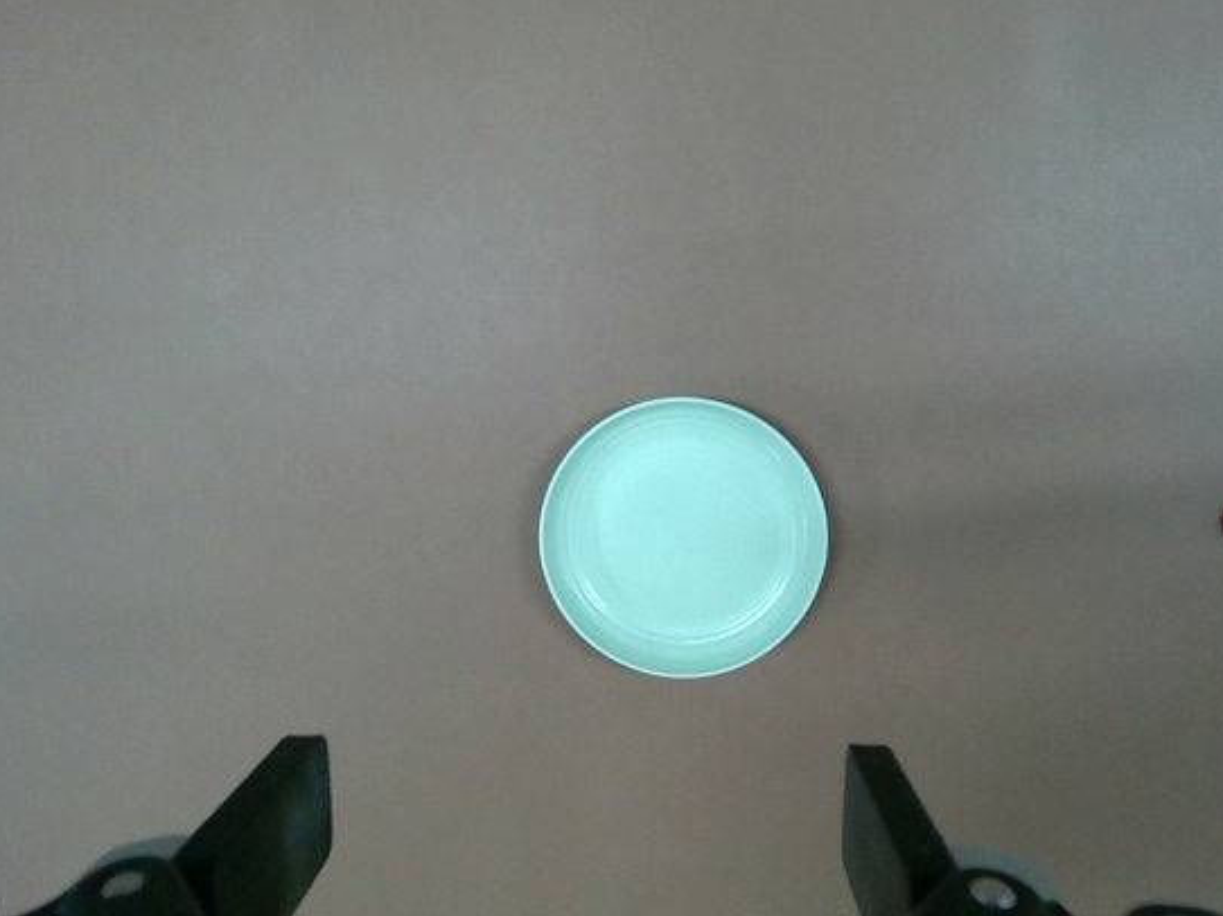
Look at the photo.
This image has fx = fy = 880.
Measure the width of the green plate at (684, 538) from the image. (Unit: metres)

0.203

